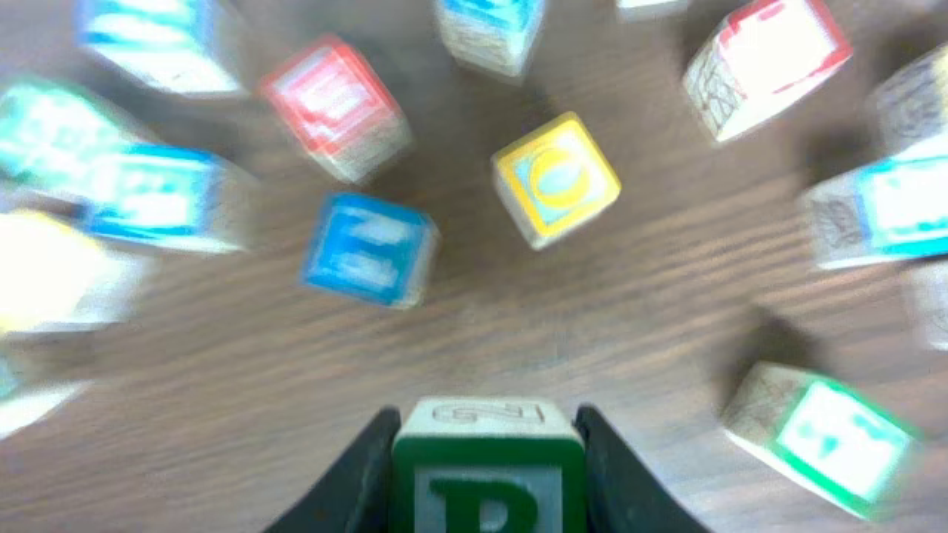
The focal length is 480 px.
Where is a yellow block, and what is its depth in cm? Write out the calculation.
Position in the image: (51, 258)
Endpoints: (52, 219), (52, 320)
Size in pixels = 320 - 219 = 101 px
Real size ≈ 3.3 cm
Distance from the camera = focal length × real size / size in pixels = 480 × 3.3 / 101 = 15.7 cm
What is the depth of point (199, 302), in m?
0.18
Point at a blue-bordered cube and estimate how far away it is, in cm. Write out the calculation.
Position in the image: (376, 237)
Endpoints: (358, 298), (385, 201)
Size in pixels = √((385 - 358)² + (298 - 201)²) = 101 px
Real size ≈ 3.2 cm
Distance from the camera = focal length × real size / size in pixels = 480 × 3.2 / 101 = 15.2 cm
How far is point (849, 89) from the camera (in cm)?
18.5
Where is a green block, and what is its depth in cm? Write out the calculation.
Position in the image: (489, 452)
Endpoints: (394, 465), (584, 465)
Size in pixels = 584 - 394 = 190 px
Real size ≈ 2.9 cm
Distance from the camera = focal length × real size / size in pixels = 480 × 2.9 / 190 = 7.3 cm
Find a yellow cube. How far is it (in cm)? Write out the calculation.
Position in the image: (557, 184)
Endpoints: (527, 136), (582, 224)
Size in pixels = √((582 - 527)² + (224 - 136)²) = 104 px
Real size ≈ 3.4 cm
Distance from the camera = focal length × real size / size in pixels = 480 × 3.4 / 104 = 15.7 cm
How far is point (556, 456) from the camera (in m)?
0.07
